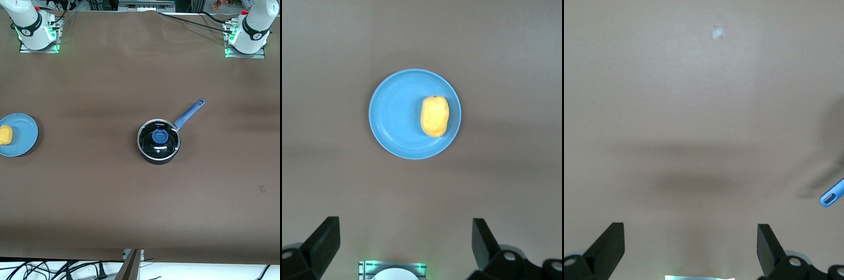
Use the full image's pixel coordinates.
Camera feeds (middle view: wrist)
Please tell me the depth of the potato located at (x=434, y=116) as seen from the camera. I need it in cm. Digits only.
46.2

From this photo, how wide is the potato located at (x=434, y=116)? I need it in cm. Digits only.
6.0

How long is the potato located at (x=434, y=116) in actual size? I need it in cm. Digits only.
8.8

